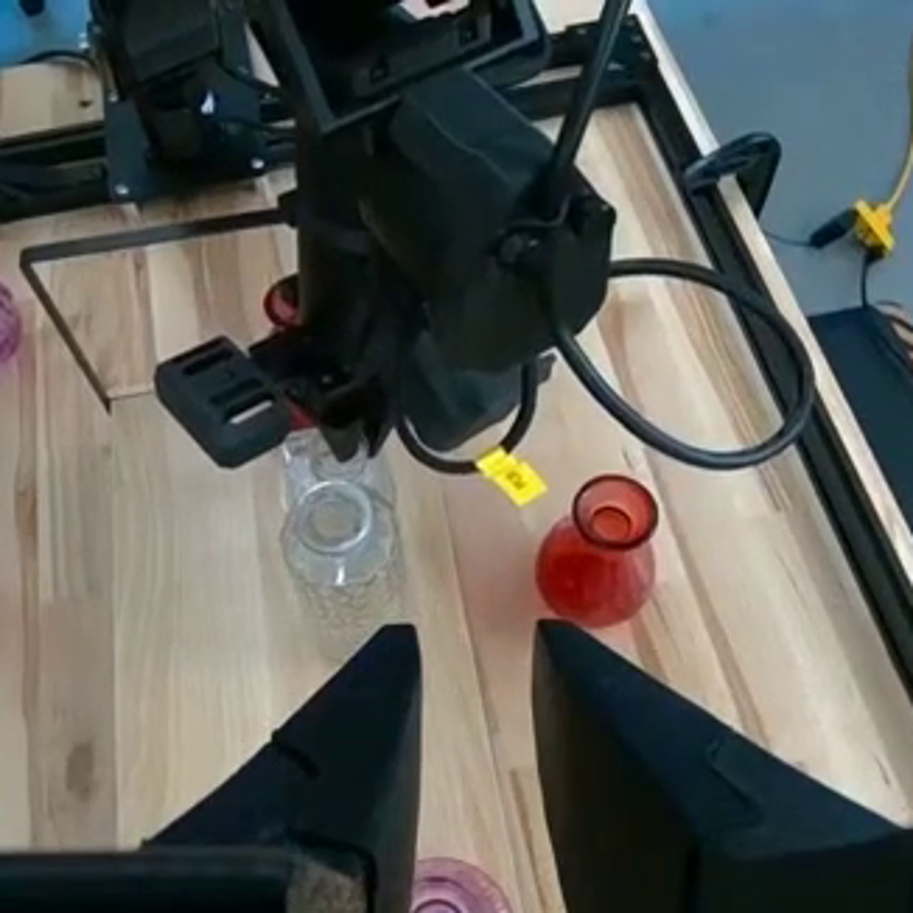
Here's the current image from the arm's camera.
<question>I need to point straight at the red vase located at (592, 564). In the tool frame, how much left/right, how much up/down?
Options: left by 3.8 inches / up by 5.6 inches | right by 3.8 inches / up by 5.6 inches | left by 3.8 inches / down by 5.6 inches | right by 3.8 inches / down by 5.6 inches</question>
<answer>right by 3.8 inches / down by 5.6 inches</answer>
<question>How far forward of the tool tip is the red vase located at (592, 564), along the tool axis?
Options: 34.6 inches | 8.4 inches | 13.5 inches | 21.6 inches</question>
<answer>13.5 inches</answer>
